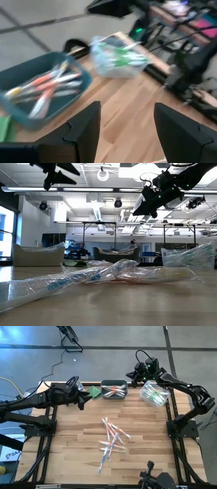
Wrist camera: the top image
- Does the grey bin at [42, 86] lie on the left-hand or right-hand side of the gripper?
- Left.
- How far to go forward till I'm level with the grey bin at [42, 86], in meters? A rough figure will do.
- About 0.27 meters.
